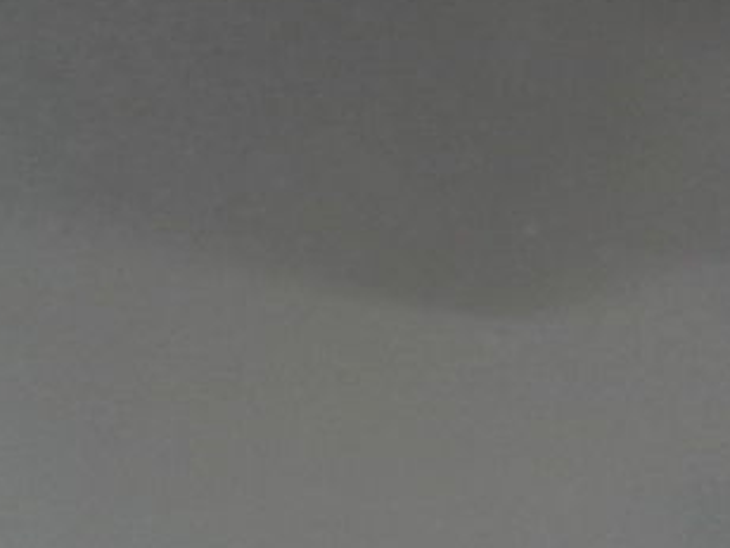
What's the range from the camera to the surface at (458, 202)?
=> 5.1 in
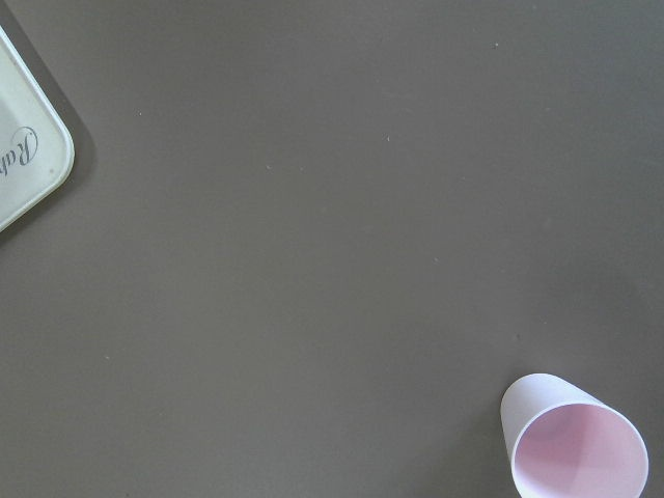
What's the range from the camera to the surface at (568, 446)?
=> 13.4 in
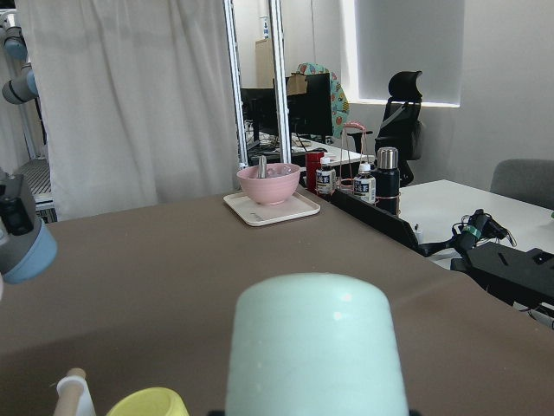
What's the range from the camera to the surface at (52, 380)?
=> 21.8 in
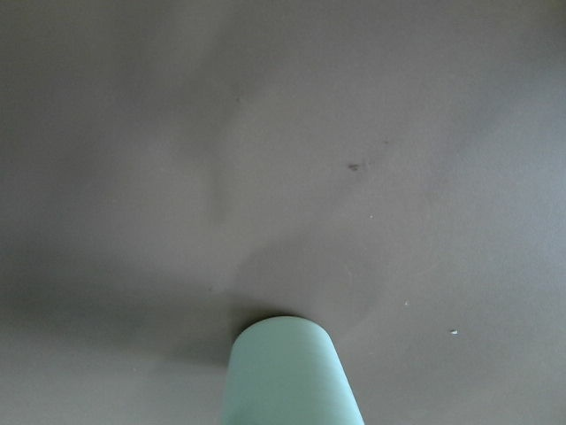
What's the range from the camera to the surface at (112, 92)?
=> 5.8 in
